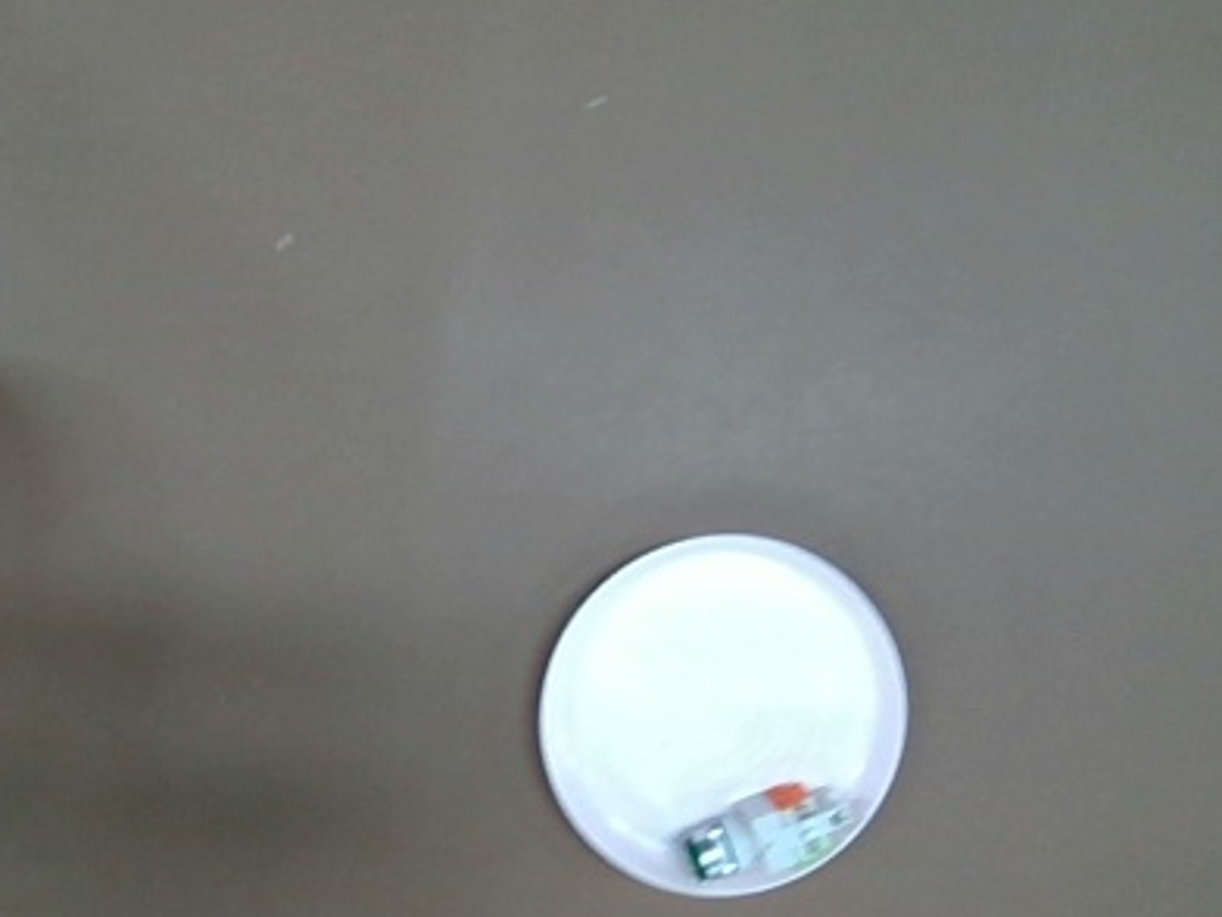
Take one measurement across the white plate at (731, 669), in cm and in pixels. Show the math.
True size ~ 18.7 cm
Opposite edges: (540, 717), (905, 717)
Size in pixels = 905 - 540 = 365 px
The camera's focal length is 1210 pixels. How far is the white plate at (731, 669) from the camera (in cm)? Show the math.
Depth = focal length * true size / size in pixels = 1210 * 18.7 / 365 = 62.0 cm
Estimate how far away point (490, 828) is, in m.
0.63
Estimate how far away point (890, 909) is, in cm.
64.1
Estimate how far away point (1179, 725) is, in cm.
63.1
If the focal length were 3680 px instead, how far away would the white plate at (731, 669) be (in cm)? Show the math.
Depth = focal length * true size / size in pixels = 3680 * 18.7 / 365 = 188.5 cm
